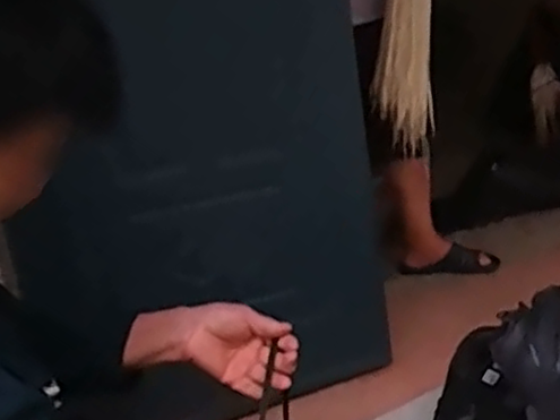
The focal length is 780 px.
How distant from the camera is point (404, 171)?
206.0 cm

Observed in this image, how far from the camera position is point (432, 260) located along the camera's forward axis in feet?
7.184

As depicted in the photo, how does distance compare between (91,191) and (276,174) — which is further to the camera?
(276,174)

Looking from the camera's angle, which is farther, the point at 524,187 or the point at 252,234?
the point at 524,187

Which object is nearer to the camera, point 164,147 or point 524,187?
point 164,147

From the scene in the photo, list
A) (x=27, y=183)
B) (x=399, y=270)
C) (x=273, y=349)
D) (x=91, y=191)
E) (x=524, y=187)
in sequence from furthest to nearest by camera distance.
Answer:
(x=524, y=187)
(x=399, y=270)
(x=91, y=191)
(x=273, y=349)
(x=27, y=183)

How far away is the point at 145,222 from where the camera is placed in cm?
156.9

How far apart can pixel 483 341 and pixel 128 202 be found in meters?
0.726

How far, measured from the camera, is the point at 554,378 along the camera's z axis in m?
1.222

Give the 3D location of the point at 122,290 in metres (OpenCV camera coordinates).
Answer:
(-0.289, 0.151, 1.593)

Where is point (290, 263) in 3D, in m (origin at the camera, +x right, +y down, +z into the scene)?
(0.026, 0.115, 1.740)

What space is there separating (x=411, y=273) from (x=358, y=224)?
566 mm

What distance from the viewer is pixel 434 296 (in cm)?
207.6

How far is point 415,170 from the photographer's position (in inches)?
81.43

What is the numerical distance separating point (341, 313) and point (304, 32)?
0.625 meters

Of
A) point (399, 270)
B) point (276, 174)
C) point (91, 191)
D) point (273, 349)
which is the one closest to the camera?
point (273, 349)

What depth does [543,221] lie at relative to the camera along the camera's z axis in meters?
2.444

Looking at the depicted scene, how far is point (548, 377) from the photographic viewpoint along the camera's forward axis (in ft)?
4.039

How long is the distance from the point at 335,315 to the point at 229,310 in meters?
0.853

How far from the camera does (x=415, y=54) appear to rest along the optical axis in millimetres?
1880

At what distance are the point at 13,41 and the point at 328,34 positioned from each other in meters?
1.008

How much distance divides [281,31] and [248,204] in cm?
36.1

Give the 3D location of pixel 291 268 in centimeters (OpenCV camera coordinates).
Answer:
(2.9, 12.8, 174.3)
